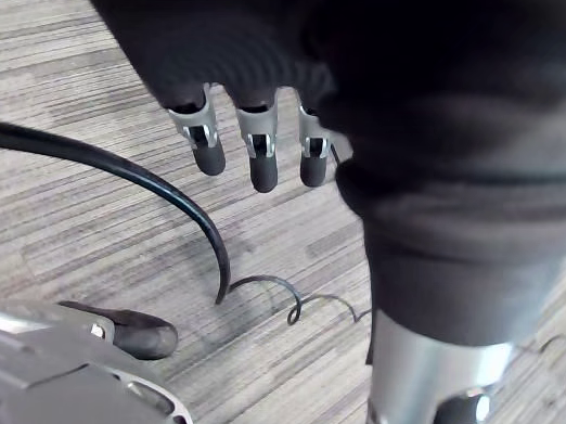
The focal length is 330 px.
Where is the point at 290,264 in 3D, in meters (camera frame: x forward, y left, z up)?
(0.633, -0.014, -0.102)

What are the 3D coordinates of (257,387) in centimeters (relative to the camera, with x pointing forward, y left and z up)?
(59.3, 4.6, -32.0)

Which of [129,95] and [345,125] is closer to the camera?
[345,125]

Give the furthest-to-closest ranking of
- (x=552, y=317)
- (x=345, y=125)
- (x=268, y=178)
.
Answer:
1. (x=552, y=317)
2. (x=268, y=178)
3. (x=345, y=125)

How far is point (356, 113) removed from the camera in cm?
5.9

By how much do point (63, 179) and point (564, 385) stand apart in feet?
4.113

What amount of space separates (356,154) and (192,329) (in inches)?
22.76

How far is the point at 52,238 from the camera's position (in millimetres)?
532

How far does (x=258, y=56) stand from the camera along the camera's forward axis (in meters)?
0.076

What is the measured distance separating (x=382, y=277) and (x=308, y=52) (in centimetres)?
5.1

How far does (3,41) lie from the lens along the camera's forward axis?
0.544 metres

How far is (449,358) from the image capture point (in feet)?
0.241

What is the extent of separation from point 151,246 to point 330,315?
1.171 feet

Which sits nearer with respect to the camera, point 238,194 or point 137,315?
point 137,315

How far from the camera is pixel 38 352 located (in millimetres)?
205

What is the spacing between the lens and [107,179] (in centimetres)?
55.9

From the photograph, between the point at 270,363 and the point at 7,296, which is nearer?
the point at 7,296

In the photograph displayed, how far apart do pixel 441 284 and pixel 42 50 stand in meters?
0.697

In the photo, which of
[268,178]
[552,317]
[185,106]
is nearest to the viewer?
[185,106]

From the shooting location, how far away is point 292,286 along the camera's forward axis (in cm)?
62.9

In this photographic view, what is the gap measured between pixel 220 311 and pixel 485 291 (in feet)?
1.870

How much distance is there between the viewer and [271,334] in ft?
2.000

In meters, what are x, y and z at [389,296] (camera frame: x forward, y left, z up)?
(0.076, -0.026, -0.020)
